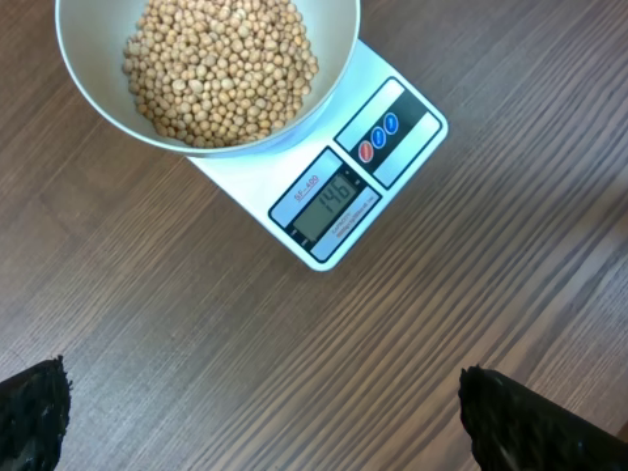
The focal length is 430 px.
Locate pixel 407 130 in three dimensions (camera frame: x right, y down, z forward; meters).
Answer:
(0.068, -0.078, 0.320)

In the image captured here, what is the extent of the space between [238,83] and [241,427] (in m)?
0.239

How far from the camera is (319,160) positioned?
1.006ft

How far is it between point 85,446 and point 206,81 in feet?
0.886

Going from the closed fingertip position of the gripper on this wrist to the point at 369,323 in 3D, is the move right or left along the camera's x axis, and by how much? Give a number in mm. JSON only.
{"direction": "right", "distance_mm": 50}

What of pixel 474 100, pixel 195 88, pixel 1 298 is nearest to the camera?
pixel 195 88

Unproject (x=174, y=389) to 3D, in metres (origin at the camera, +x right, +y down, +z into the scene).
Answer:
(-0.102, 0.112, 0.301)

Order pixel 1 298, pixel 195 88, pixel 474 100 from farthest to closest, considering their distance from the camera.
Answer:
1. pixel 474 100
2. pixel 1 298
3. pixel 195 88

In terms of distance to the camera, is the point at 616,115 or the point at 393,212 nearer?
the point at 393,212

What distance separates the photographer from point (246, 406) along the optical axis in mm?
305

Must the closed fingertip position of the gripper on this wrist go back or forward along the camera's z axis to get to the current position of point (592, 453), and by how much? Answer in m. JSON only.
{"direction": "back", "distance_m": 0.030}

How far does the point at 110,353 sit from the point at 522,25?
0.412m

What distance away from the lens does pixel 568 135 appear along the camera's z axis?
350mm

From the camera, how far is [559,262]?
1.112 feet

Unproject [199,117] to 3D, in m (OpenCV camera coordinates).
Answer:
(-0.074, -0.076, 0.267)

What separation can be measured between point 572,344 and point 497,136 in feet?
0.548

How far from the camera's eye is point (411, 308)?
0.324 meters

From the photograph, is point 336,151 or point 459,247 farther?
point 459,247

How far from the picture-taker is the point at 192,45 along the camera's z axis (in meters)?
0.263

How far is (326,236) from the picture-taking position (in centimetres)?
30.7

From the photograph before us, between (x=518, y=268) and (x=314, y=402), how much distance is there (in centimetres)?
18.4

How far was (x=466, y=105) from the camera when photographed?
13.57 inches

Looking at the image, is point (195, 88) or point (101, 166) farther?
point (101, 166)

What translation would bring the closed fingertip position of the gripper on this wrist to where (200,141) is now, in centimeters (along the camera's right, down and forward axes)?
(-6.4, -9.5, 17.5)

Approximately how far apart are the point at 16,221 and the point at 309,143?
229 mm

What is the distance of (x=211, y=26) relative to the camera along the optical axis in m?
0.269

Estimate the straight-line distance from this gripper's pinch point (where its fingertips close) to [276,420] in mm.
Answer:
235
